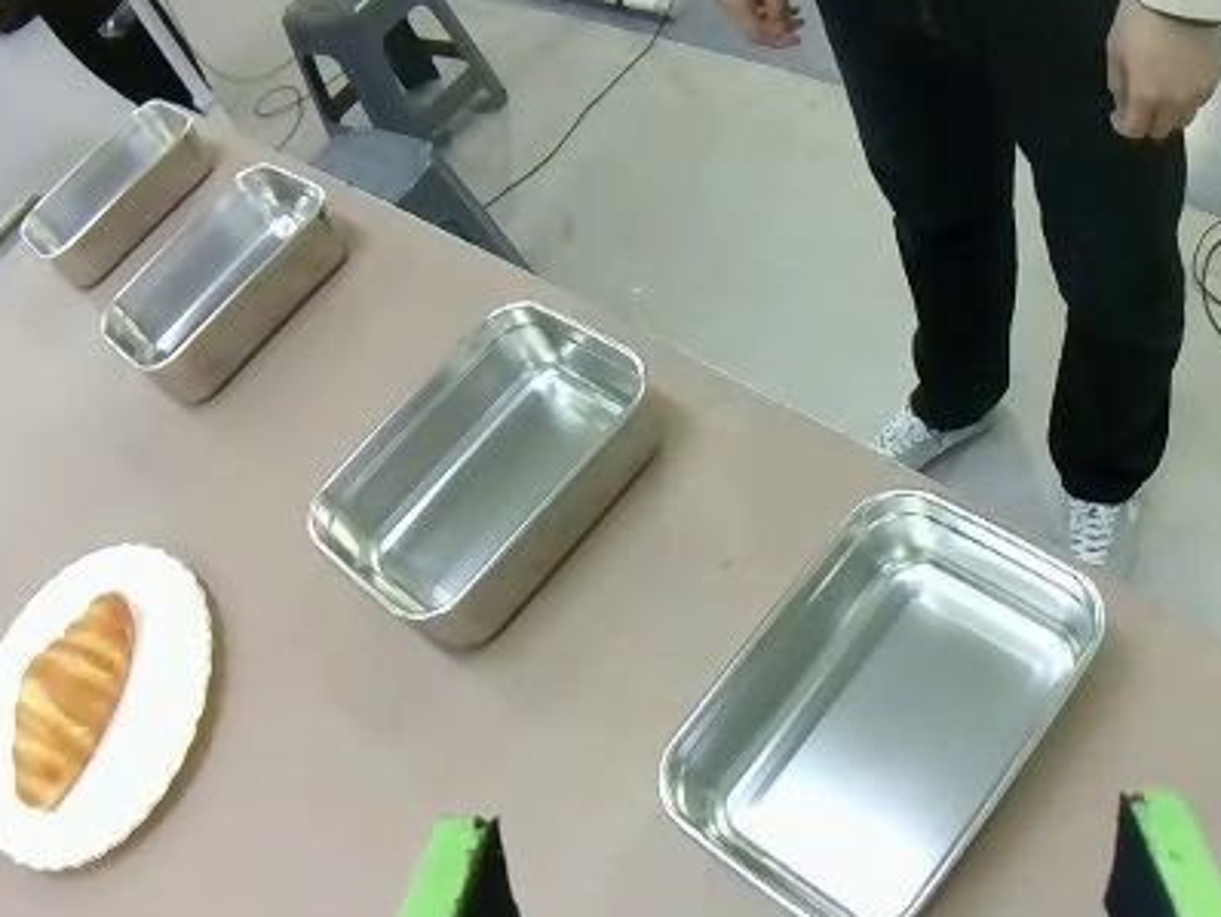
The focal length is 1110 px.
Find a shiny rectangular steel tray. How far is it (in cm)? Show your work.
Pixel: (863, 734)
Edges: (756, 881), (1010, 535)
Size in pixels = √((1010 − 756)² + (881 − 535)²) = 429 px
Actual size ≈ 18.9 cm
Depth = focal length × actual size ÷ size in pixels = 1110 × 18.9 ÷ 429 = 48.9 cm
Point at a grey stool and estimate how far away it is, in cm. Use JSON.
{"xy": [354, 16], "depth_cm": 193.4}
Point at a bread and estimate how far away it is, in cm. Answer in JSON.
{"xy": [72, 682], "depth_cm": 58.6}
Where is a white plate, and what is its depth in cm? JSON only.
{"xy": [142, 752], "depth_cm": 57.4}
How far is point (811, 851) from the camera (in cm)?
48.2
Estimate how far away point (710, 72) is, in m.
2.30
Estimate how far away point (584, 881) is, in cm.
49.5
